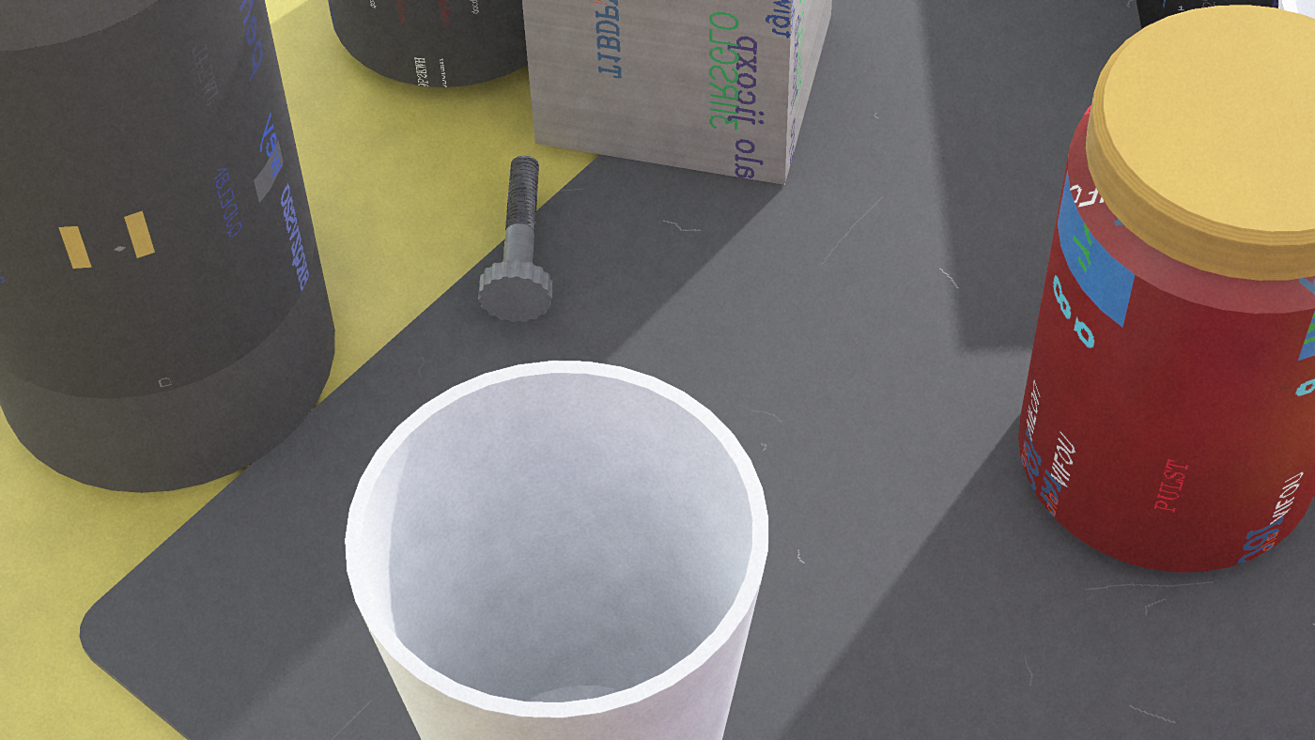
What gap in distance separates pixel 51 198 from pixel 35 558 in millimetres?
118

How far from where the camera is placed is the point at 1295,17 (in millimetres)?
490

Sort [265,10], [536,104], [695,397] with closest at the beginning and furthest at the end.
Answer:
[265,10]
[695,397]
[536,104]

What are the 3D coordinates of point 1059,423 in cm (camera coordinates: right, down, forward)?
(9.3, 1.3, 53.3)

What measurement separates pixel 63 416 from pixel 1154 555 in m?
0.263

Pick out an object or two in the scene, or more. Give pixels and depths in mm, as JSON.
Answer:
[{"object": "bolt", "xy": [517, 273], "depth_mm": 589}]

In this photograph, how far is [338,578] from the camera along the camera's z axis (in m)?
0.558

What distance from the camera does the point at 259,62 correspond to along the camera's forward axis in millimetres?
503

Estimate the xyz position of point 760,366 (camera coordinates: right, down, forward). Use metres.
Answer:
(0.027, -0.001, 0.594)

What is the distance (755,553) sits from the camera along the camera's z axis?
43.1 centimetres

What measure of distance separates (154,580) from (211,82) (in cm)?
13.7

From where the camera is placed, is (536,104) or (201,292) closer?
(201,292)

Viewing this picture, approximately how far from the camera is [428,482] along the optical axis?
46.2cm

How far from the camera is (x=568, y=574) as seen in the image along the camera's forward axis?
1.653 ft

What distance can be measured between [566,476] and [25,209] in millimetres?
129

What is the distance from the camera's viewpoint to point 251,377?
0.556 m

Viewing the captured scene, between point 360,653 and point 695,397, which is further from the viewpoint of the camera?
point 695,397

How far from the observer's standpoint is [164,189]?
0.494 m
